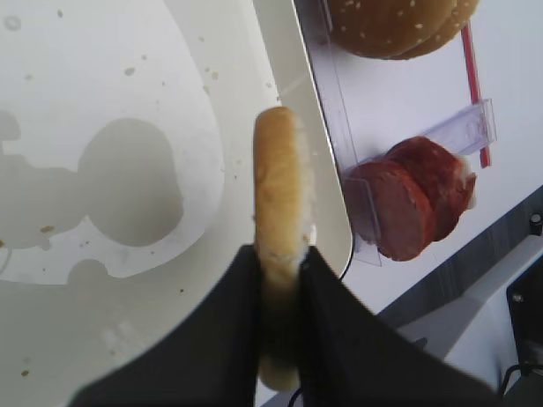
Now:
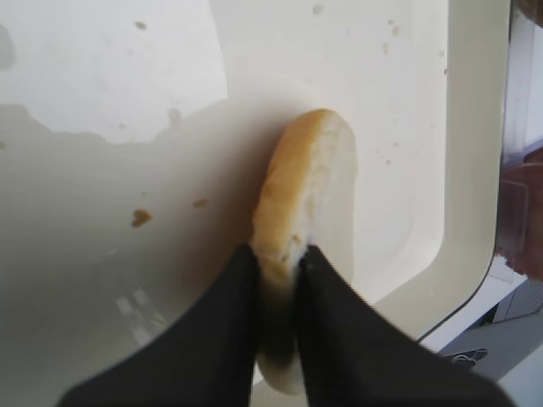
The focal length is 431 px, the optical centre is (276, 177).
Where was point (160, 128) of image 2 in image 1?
[2, 178]
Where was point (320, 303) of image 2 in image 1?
on the gripper
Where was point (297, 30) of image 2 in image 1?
[113, 90]
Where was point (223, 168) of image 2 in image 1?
[66, 201]
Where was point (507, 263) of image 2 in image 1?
[379, 250]
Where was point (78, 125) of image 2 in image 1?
out of view
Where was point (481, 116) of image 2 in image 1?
[311, 130]
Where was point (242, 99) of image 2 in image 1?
[73, 147]
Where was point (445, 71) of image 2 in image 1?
[277, 98]
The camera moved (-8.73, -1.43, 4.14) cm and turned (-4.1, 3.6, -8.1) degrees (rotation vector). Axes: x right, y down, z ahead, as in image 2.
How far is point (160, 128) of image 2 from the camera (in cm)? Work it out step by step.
Match in image 1: (2, 178)
Lens distortion: small
With the camera's turn undone = (2, 178) rotated by (4.1, -3.6, 8.1) degrees = (-34, 104)
Disparity in x = -34 − 160 = -194 px
Pixels from centre = -34 − 276 = -310 px
Depth = (focal length × move right − pixels from centre × move ahead) ÷ disparity = (431 × (-8.73) − (-310) × 4.14) ÷ (-194) = (-3762.63 − (-1283.4)) ÷ (-194) = -2479.23 ÷ (-194) = 12.8 cm
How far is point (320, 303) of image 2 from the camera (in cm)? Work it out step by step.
Match in image 1: it moves with the camera, so can't triangulate
Estimated depth ≈ 8.5 cm
